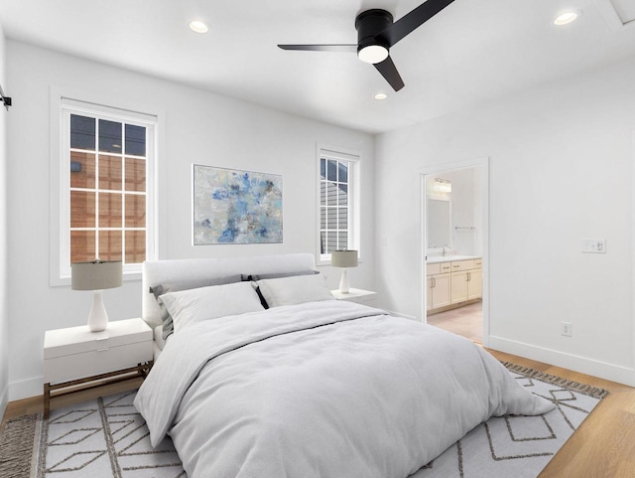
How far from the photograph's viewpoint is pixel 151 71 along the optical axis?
10.6 feet

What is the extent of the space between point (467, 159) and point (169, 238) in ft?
11.2

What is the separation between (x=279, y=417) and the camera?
148cm

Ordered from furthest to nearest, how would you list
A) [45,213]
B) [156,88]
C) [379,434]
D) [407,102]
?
[407,102] → [156,88] → [45,213] → [379,434]

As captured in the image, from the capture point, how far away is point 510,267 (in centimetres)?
384

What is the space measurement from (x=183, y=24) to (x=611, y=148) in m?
3.62

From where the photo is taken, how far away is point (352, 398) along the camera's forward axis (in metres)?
1.68

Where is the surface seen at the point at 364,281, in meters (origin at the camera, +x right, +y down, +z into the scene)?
(0.69, 0.62, 5.24)

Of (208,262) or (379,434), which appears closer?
(379,434)

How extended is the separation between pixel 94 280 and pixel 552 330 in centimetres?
407

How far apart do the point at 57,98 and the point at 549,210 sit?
4.52 m

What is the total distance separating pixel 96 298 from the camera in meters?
2.72

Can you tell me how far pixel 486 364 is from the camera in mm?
2357

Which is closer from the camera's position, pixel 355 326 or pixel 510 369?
pixel 355 326

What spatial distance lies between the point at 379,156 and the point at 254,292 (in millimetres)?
3099

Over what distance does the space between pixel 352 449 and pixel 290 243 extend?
2.97 metres

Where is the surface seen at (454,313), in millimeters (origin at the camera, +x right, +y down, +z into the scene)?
(2182, 1182, 5691)

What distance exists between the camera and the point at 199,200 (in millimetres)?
3650

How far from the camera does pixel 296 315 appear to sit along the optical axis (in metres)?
2.60

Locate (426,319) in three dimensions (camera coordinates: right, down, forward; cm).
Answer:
(150, 111, 495)

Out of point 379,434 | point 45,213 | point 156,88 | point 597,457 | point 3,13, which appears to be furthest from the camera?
point 156,88

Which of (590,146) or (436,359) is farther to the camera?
(590,146)

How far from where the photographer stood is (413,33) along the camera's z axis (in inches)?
103
